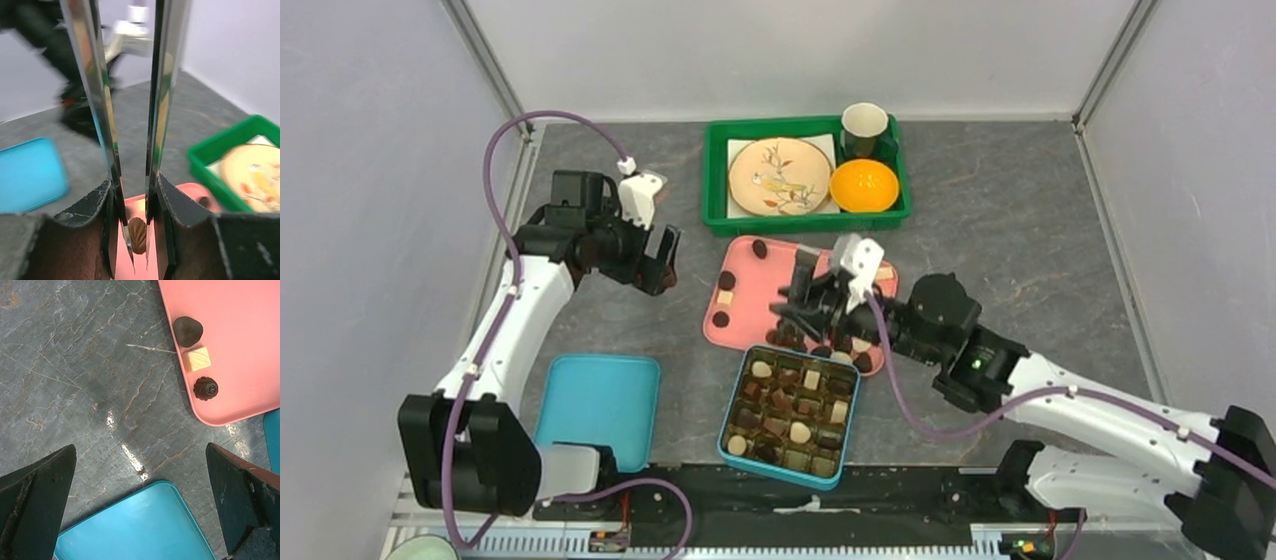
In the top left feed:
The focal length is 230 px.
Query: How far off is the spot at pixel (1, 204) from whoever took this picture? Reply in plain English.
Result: The distance between the camera and the spot at pixel (1, 204) comes out to 43.8 centimetres.
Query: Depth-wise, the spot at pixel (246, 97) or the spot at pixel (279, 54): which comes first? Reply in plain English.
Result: Of the spot at pixel (246, 97) and the spot at pixel (279, 54), the lower depth value goes to the spot at pixel (279, 54).
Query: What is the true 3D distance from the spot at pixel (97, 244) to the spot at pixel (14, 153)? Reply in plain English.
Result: The spot at pixel (14, 153) lies at a distance from the spot at pixel (97, 244) of about 55.0 centimetres.
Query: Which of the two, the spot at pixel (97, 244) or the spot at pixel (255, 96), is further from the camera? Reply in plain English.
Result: Given the spot at pixel (97, 244) and the spot at pixel (255, 96), the farther one from the lens is the spot at pixel (255, 96).
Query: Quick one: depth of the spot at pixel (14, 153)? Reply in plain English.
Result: The spot at pixel (14, 153) lies at roughly 53.1 centimetres from the camera.
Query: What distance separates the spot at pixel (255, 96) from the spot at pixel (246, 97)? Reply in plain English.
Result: The spot at pixel (255, 96) and the spot at pixel (246, 97) sit about 3.1 centimetres from each other.
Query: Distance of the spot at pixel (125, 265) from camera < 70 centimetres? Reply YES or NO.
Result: YES
